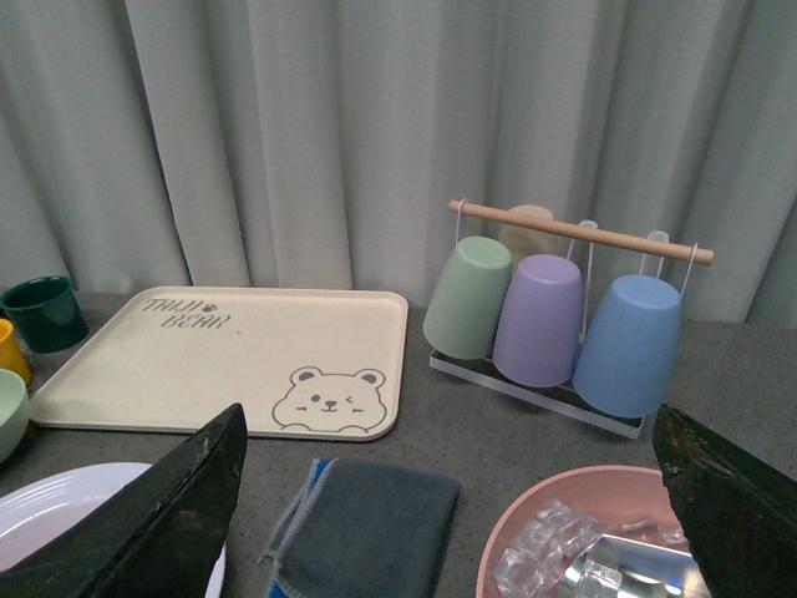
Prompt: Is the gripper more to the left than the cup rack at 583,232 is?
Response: Yes

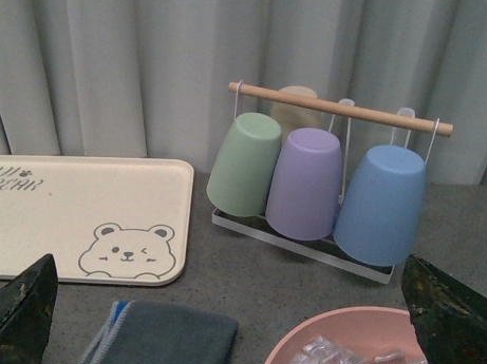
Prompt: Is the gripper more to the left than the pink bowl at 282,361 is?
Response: Yes

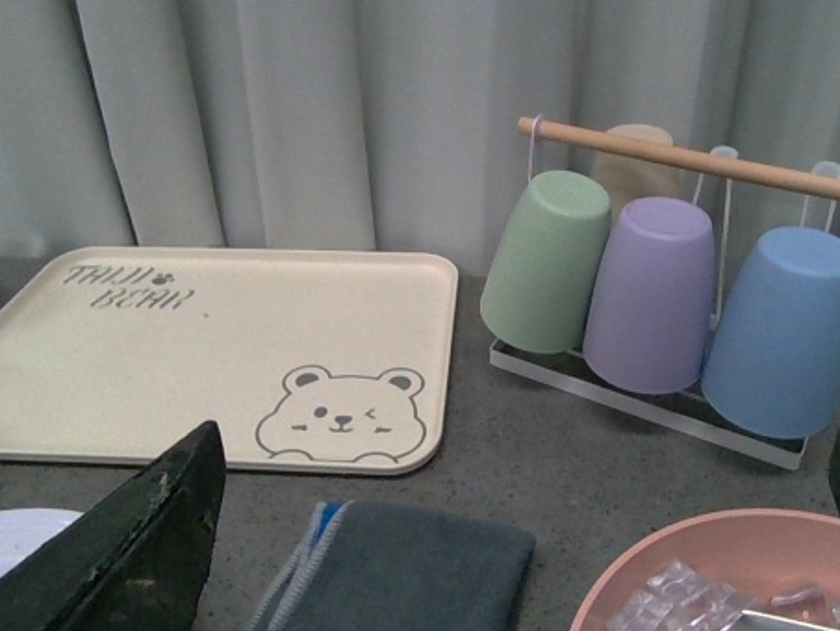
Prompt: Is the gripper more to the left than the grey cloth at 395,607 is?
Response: No

